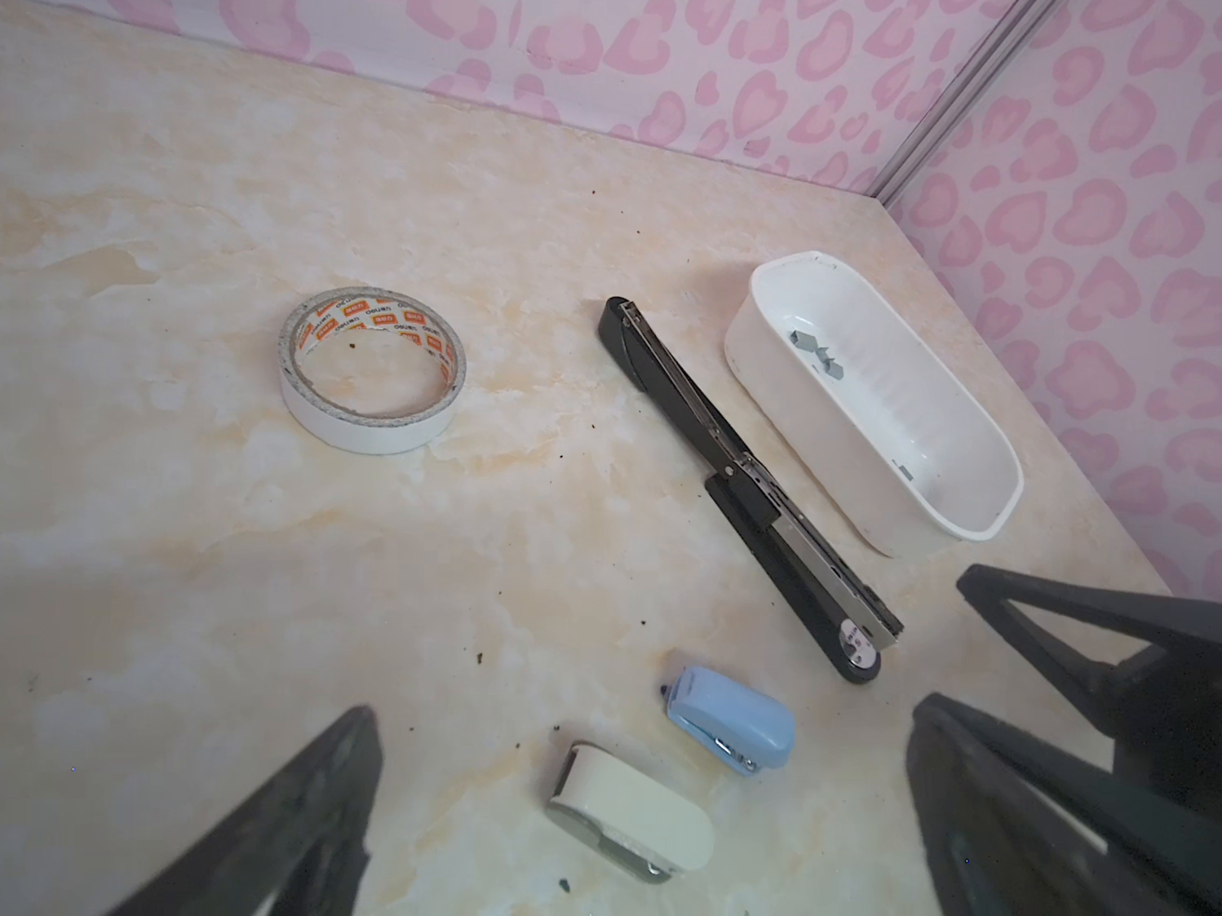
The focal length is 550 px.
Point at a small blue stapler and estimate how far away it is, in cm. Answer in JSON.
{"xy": [743, 723], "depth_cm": 25.9}
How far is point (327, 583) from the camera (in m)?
0.248
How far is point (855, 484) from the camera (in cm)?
39.1
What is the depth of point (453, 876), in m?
0.213
